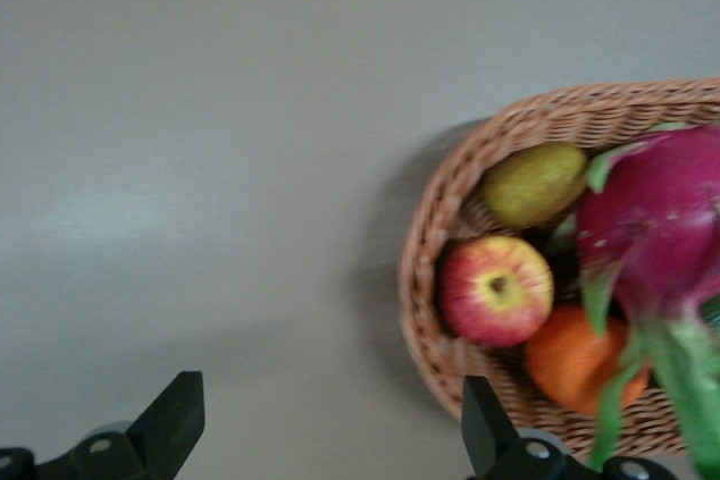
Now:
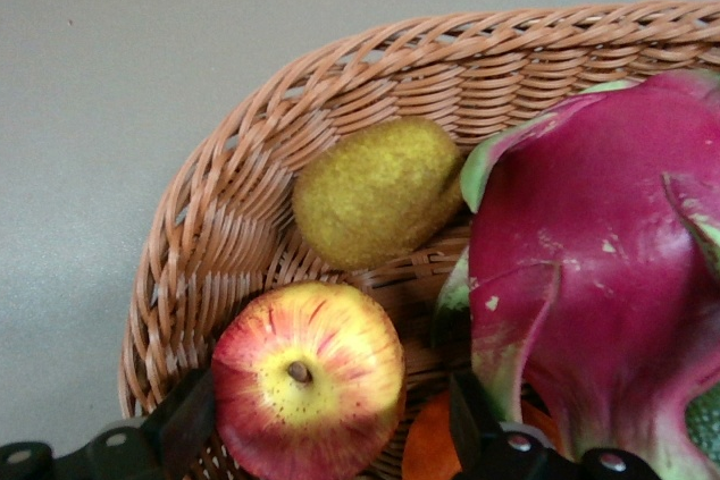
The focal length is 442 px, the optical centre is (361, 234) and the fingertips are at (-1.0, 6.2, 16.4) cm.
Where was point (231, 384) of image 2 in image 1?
[462, 289]
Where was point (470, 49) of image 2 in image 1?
[603, 106]
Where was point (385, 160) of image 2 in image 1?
[552, 168]
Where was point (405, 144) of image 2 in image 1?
[563, 159]
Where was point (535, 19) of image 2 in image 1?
[642, 87]
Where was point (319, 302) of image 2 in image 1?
[511, 246]
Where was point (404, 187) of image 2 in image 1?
[561, 183]
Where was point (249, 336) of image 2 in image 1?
[471, 263]
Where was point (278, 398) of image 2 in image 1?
[488, 297]
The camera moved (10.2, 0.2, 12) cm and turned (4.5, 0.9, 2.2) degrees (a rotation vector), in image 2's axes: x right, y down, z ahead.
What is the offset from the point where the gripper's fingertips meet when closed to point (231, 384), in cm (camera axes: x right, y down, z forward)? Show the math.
In image 1: (462, 289)
Lens distortion: small
With the camera's turn undone = (462, 289) rotated by (-4.5, -0.9, -2.2) degrees = (459, 321)
Parallax in x = 459 - 231 = 228 px
Pixels from centre = 459 - 361 = 98 px
Depth = (focal length * move right - pixels from centre * move ahead) / parallax = (442 * 10.2 - 98 * 12) / 228 = (4508.4 - 1176) / 228 = 3332.4 / 228 = 14.6 cm
Right of the camera = (x - centre x) * depth / focal length = (231 - 361) * 14.6 / 442 = -4.3 cm
Down from the camera = (y - centre y) * depth / focal length = (384 - 234) * 14.6 / 442 = 5.0 cm
From the fingertips = (right, down, depth) - fingertips = (-4.3, 5.0, 14.6) - (-1.0, 6.2, 16.4) = (-3.3, -1.2, -1.8) cm
Between the fingers? maybe
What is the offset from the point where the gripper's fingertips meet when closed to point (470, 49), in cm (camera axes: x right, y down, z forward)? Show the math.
In image 1: (603, 106)
Lens distortion: small
With the camera's turn undone = (603, 106) rotated by (-4.5, -0.9, -2.2) degrees = (585, 135)
Parallax in x = 585 - 470 = 115 px
Pixels from centre = 585 - 361 = 224 px
Depth = (focal length * move right - pixels from centre * move ahead) / parallax = (442 * 10.2 - 224 * 12) / 115 = (4508.4 - 2688) / 115 = 1820.4 / 115 = 15.8 cm
Right of the camera = (x - centre x) * depth / focal length = (470 - 361) * 15.8 / 442 = 3.9 cm
Down from the camera = (y - centre y) * depth / focal length = (49 - 234) * 15.8 / 442 = -6.6 cm
From the fingertips = (right, down, depth) - fingertips = (3.9, -6.6, 15.8) - (-1.0, 6.2, 16.4) = (4.9, -12.8, -0.6) cm
Between the fingers? no
